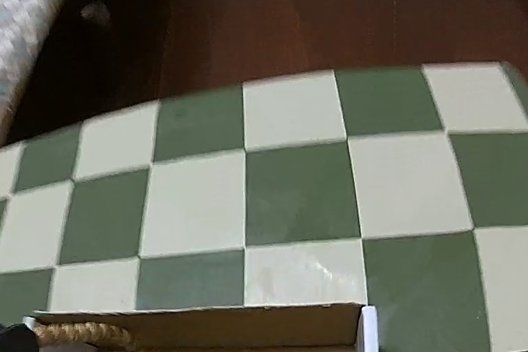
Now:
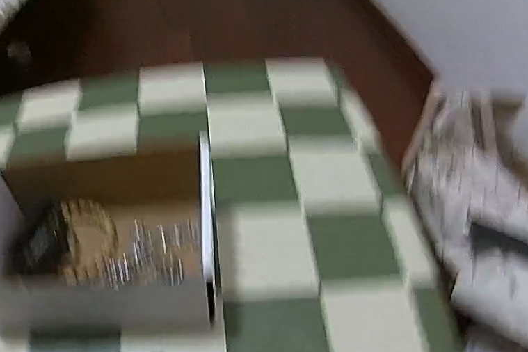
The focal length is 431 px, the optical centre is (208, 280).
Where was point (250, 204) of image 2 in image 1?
[423, 346]
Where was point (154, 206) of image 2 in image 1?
[282, 348]
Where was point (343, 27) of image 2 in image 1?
out of view
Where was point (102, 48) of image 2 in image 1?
out of view
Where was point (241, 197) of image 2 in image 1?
[410, 332]
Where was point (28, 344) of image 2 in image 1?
out of view
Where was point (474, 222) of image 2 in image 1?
out of view
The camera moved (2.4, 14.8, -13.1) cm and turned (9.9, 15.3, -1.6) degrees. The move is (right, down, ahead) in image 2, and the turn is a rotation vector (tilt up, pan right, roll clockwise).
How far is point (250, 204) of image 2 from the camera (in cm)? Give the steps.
Match in image 1: (423, 346)
Lens distortion: too large to triangulate
Depth by eye ≈ 37.2 cm
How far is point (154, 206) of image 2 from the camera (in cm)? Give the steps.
Match in image 1: (282, 348)
Lens distortion: small
Without the rotation = (282, 348) rotated by (-9.9, -15.3, 1.6) degrees = (163, 427)
Parallax in y = 427 − 206 = 221 px
Pixels from centre = 427 − 280 = 147 px
Depth = (focal length × move down − pixels from centre × move ahead) ÷ parallax = (431 × 14.8 − 147 × (-13.1)) ÷ 221 = (6378.8 − (-1925.7)) ÷ 221 = 8304.5 ÷ 221 = 37.6 cm
